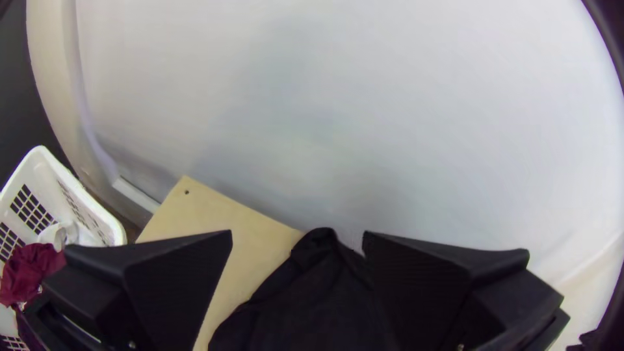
Query: I want the one farther from the camera, the spot at (298, 78) or the spot at (435, 181).
Result: the spot at (435, 181)
Query: I want the one farther from the camera, the spot at (323, 65) or the spot at (127, 61).
Result: the spot at (127, 61)
Query: I want the one farther from the camera, the spot at (213, 106) or the spot at (193, 294).
Result: the spot at (213, 106)
Query: Between the spot at (193, 294) and the spot at (435, 181), what's the distance? Round it. Write numbers in words.
Result: thirty-three centimetres
Query: What is the depth value of the spot at (338, 286)? Round it. Write numbers in words.
Result: thirty centimetres
